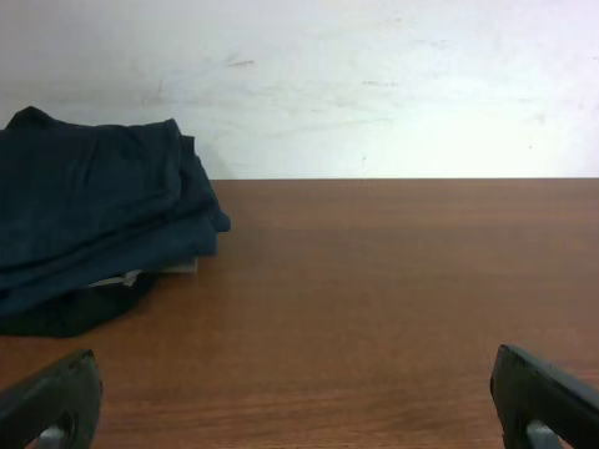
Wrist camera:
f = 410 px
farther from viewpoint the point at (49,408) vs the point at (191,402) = the point at (191,402)
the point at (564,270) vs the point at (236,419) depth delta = 6.3 inches
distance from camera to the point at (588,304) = 15.3 inches
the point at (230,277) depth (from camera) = 16.5 inches
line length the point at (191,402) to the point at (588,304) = 14.8 inches
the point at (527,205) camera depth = 22.7 inches
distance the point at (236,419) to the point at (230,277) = 6.5 inches
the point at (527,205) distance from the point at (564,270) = 6.4 inches
